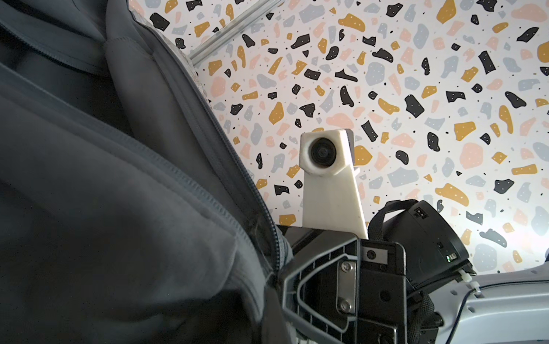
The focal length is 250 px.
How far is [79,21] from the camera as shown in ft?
0.494

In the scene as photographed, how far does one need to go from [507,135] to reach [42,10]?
2.868ft

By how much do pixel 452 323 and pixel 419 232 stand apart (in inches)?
4.39

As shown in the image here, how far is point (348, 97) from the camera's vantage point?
27.78 inches

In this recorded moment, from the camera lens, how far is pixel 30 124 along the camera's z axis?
0.068m

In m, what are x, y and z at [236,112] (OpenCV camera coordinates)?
(-0.121, -0.171, 0.749)

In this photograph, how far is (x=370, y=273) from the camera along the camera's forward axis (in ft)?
0.580

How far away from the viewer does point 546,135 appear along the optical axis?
64.7 cm

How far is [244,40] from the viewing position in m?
0.746

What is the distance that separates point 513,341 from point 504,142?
1.708ft

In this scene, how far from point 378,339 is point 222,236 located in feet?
0.432

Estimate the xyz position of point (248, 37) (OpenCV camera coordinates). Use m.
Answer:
(-0.085, -0.385, 0.745)

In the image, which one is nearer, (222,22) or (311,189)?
(311,189)

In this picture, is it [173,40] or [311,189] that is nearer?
[311,189]

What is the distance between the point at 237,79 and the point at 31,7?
2.110 ft

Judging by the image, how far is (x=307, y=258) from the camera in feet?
0.444

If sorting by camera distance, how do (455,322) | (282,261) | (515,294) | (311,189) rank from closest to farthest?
(282,261)
(311,189)
(455,322)
(515,294)

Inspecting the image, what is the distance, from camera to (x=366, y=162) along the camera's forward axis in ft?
2.291

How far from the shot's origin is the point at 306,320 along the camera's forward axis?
0.435 ft

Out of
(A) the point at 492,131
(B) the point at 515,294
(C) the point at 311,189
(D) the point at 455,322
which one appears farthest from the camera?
(A) the point at 492,131

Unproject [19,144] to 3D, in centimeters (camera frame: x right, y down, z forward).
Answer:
(-7.6, -0.8, 6.6)

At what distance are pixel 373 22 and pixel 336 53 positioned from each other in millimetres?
121

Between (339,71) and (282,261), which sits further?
(339,71)
